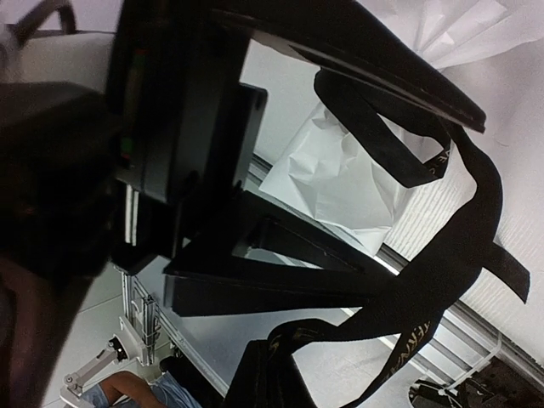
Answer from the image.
What's the camera's distance to the paper at (340, 178)? (in centimeters) Digits only. -> 24
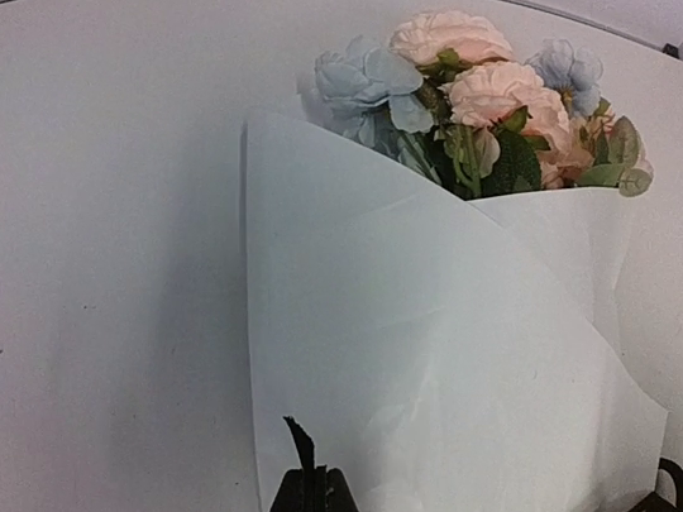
What's the camera's distance to the spot at (492, 67)? (in centimeters) Digits only. -> 21
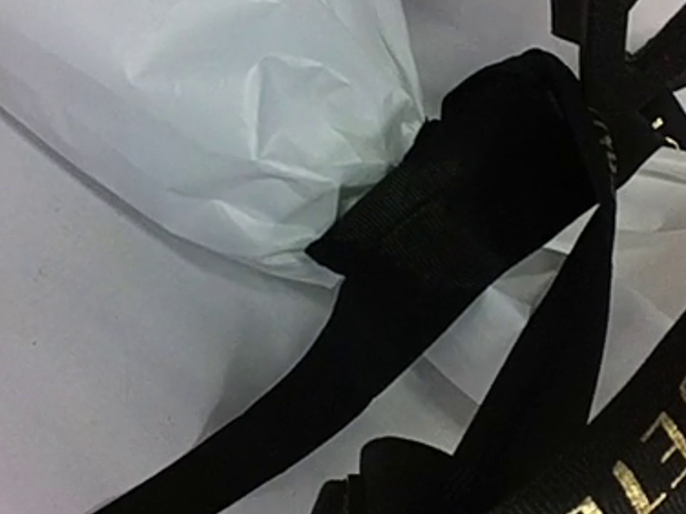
What's the camera's distance to the white paper at (148, 15)? (in centimeters) Digits only. -> 14
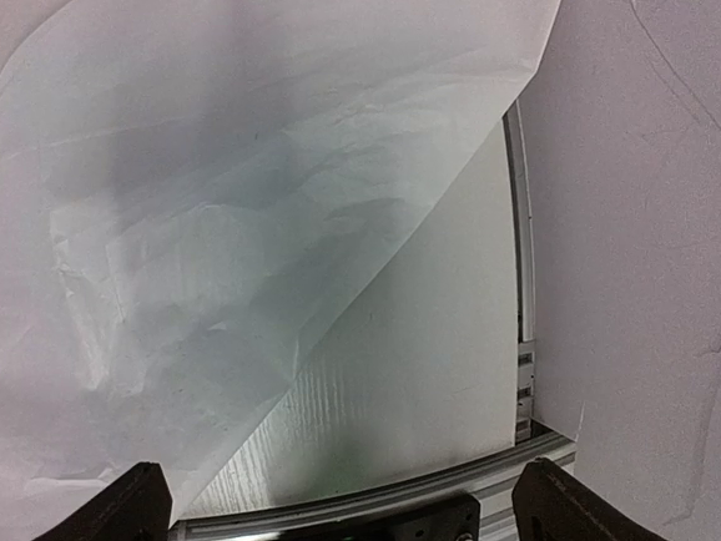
What's the camera's distance to the spot at (358, 66)? (in centimeters) Digits only. -> 25
